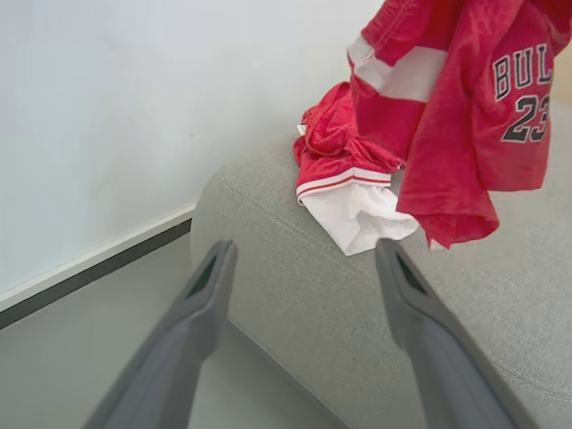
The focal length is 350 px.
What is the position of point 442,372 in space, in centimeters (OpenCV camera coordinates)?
(2.9, 3.0, 6.3)

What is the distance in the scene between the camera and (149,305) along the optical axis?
0.69 m

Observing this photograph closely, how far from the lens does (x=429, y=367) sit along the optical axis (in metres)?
0.07

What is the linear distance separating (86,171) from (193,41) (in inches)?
11.60

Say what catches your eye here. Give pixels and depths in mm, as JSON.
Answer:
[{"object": "grey seat", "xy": [515, 291], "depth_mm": 358}, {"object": "clothing", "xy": [466, 93], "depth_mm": 234}]

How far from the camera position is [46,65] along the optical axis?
1.557ft

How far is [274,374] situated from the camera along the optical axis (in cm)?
60.6

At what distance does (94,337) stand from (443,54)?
0.68 metres

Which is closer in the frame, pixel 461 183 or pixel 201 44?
pixel 461 183

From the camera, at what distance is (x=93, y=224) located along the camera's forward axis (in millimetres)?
653

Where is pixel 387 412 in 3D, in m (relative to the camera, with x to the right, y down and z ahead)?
(0.118, 0.230, 0.388)

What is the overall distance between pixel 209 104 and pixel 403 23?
0.56 metres

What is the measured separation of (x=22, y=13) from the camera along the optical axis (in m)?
0.43

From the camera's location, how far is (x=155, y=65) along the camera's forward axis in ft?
1.94

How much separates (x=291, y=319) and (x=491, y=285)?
0.24 m

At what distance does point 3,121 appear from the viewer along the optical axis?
0.47 metres

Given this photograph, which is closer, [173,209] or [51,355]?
[51,355]

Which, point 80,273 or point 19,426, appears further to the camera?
point 80,273
